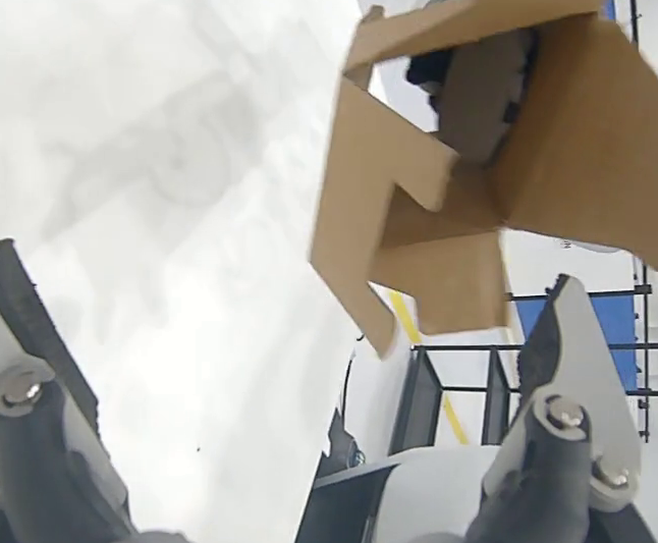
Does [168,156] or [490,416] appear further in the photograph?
[490,416]

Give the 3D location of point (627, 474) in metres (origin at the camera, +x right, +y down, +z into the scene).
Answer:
(0.051, 0.034, 0.084)

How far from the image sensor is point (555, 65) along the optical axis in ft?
0.523

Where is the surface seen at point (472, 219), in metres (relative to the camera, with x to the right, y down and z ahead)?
(0.055, -0.020, 0.190)

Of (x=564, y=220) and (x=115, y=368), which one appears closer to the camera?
(x=564, y=220)

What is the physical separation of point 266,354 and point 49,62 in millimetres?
264

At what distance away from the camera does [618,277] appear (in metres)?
3.569

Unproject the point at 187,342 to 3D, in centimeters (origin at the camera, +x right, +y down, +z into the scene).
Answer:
(-9.5, 4.8, 32.6)

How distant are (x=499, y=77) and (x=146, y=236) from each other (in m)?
0.217

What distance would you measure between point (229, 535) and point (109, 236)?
0.764 feet

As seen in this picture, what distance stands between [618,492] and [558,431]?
0.014 metres

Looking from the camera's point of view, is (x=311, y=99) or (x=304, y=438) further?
(x=311, y=99)

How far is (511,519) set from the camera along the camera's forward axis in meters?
0.071

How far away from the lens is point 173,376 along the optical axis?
31.2 cm

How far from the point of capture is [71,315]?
0.811ft

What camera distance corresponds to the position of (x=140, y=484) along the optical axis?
0.281 meters

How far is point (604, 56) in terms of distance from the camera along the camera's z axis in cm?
13.6

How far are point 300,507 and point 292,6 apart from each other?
48.3cm

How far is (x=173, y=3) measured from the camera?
32.7 centimetres

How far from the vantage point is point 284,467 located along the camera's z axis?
1.403 ft

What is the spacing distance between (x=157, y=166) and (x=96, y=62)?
0.230ft

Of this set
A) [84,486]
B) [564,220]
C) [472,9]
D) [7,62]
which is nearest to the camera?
[84,486]

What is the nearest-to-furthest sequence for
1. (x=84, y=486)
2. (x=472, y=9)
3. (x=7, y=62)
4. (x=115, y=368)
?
1. (x=84, y=486)
2. (x=472, y=9)
3. (x=7, y=62)
4. (x=115, y=368)
